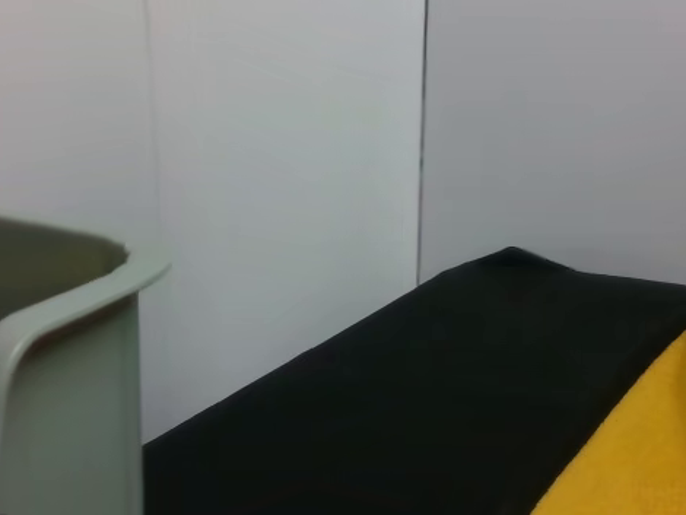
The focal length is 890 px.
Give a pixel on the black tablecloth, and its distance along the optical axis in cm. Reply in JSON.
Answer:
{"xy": [429, 416], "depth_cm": 58.3}

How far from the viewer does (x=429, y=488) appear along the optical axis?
1.636ft

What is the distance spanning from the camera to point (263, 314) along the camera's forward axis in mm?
662

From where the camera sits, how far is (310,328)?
0.721 meters

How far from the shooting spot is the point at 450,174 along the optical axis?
851mm

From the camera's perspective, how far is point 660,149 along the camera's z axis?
78.0cm

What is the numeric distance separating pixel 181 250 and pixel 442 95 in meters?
0.357

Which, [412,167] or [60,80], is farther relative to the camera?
[412,167]

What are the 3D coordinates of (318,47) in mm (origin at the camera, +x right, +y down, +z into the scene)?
(-18, -158, 673)

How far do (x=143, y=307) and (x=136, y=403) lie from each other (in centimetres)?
35.7

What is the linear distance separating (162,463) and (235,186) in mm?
197

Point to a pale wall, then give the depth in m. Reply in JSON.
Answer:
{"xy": [283, 139], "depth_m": 0.651}

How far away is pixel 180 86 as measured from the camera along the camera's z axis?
0.552 m

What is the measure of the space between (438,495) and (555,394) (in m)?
0.159

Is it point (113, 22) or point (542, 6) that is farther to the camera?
point (542, 6)

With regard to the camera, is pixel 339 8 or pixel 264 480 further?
pixel 339 8

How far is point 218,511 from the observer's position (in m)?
0.473

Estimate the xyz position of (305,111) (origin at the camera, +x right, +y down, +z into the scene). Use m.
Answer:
(-0.028, -0.110, 0.670)

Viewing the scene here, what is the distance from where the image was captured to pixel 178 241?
0.571m
